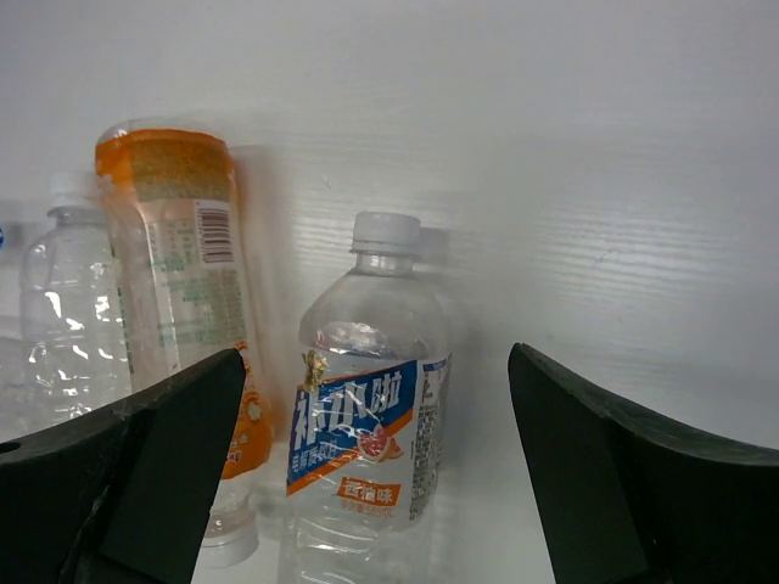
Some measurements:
After turning the picture upside down, would the cap seen at x=391, y=234 end up nearer the bottom edge than the bottle seen at x=374, y=333?
[A] yes
[B] no
Answer: A
If the picture were mirrored top-to-bottom, would the cap seen at x=391, y=234 then sit nearer the top edge than the bottle seen at x=374, y=333?
[A] no
[B] yes
Answer: A
